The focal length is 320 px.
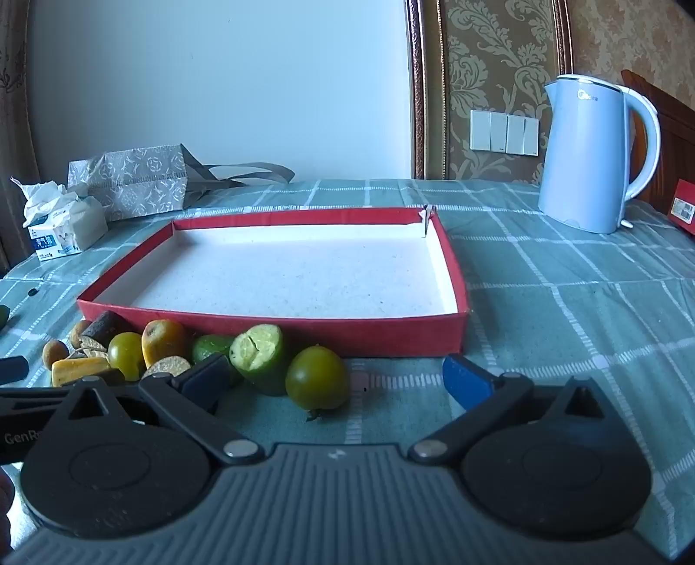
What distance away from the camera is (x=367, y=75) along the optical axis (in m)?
0.635

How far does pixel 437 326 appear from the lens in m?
0.183

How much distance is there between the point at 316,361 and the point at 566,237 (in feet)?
1.265

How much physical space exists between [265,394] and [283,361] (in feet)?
0.097

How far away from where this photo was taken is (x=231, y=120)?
2.315ft

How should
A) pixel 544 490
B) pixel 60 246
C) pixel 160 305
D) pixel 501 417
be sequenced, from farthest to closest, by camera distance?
pixel 60 246 > pixel 160 305 > pixel 501 417 > pixel 544 490

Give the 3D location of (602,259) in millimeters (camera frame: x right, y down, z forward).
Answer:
(327, -21, 296)

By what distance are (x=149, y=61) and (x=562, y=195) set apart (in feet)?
3.239

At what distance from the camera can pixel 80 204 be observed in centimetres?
39.9

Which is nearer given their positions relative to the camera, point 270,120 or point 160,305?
point 160,305

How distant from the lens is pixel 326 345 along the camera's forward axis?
0.640 ft

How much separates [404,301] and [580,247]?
0.895 feet

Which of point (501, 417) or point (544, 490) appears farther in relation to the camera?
point (501, 417)

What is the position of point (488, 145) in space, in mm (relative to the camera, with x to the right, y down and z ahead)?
(333, -286, 610)

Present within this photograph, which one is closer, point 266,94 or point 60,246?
point 60,246

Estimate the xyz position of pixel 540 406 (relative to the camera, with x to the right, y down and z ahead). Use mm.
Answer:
(59, 38, 75)

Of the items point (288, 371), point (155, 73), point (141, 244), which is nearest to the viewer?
point (288, 371)

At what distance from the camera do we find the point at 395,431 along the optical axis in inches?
6.11

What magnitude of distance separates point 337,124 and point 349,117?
33mm

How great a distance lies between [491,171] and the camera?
643mm

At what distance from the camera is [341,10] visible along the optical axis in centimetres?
55.6

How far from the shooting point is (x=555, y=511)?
3.2 centimetres

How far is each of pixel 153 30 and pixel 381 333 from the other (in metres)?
0.950
